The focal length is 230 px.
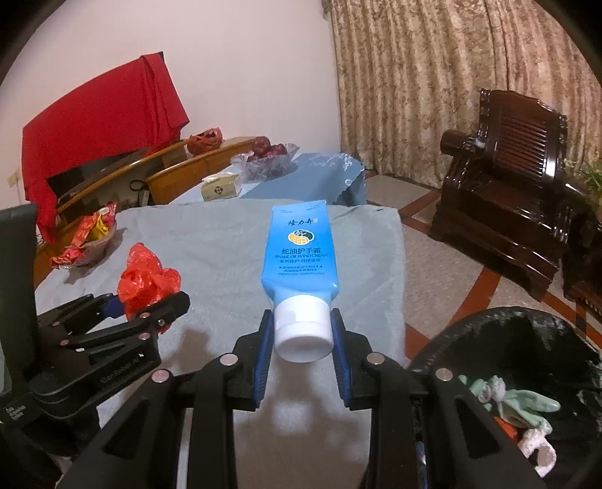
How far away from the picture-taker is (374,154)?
214.3 centimetres

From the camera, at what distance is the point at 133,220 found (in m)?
0.723

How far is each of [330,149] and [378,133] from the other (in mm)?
590

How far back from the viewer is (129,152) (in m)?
1.074

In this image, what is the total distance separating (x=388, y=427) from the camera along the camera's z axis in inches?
1.78

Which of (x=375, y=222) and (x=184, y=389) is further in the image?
(x=375, y=222)

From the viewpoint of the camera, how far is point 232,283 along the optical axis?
0.361 meters

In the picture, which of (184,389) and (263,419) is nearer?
(184,389)

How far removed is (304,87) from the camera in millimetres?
1811

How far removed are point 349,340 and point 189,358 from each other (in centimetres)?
25.2

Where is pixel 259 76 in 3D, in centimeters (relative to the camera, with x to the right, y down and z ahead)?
(-35.6, -153.0, 150.6)

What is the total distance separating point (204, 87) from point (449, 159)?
2.069 metres

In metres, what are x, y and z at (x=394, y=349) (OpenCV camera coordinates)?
(0.094, 0.093, 0.207)

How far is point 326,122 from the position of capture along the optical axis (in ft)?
7.077

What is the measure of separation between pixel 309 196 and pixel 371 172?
1.880 metres

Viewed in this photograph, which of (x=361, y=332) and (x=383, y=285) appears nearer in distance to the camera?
(x=361, y=332)

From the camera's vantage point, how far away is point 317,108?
201.2 cm

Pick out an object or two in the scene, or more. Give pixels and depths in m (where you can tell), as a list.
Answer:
- bright blue hand cream tube [299,248]: 0.155 m
- dark wooden armchair [504,188]
